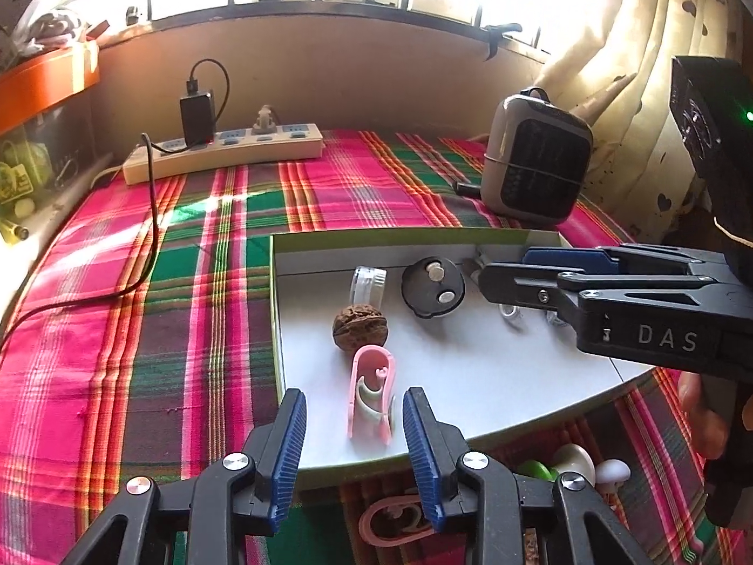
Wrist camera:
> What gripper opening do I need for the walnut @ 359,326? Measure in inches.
~1.2 in
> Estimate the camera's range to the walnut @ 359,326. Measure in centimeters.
~17.3 cm
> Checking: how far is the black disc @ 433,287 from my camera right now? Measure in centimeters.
~20.6 cm
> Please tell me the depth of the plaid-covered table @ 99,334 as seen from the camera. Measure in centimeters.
~17.8 cm
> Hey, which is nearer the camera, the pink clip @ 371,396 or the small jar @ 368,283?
the pink clip
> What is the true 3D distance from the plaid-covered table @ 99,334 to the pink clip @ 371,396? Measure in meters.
~0.185 m
